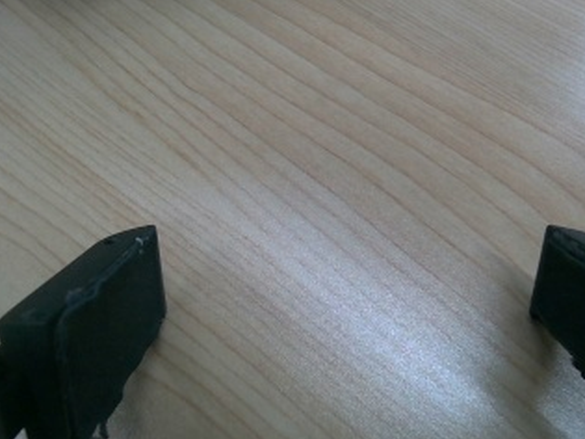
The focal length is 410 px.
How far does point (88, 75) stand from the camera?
13.9 cm

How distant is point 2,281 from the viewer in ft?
0.349

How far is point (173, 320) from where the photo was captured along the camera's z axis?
10.0 centimetres

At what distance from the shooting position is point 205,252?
0.353 ft

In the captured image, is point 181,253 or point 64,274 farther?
point 181,253

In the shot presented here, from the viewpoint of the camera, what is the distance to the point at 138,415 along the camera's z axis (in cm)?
9.0

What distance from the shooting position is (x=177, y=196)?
0.116m

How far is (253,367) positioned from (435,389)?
0.137ft

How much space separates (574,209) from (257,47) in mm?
113

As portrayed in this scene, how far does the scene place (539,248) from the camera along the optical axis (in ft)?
0.339

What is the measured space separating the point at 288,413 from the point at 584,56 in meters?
0.149

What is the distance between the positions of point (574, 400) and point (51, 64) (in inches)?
7.20

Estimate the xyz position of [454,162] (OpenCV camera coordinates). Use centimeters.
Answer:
(4.8, -1.7, 11.6)

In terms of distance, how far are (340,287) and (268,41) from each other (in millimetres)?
93

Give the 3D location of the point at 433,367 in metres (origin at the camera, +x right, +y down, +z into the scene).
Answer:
(0.033, 0.034, 0.092)

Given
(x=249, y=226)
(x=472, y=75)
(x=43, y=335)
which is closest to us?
(x=43, y=335)

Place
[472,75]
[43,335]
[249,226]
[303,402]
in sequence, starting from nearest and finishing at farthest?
[43,335] < [303,402] < [249,226] < [472,75]

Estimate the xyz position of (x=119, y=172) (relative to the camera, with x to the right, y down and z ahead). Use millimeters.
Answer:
(-50, -14, 120)

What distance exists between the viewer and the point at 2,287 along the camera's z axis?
0.106 metres

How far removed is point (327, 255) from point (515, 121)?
7.4cm

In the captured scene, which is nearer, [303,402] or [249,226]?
[303,402]

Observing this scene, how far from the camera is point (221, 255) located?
0.350 feet

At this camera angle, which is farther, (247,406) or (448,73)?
(448,73)
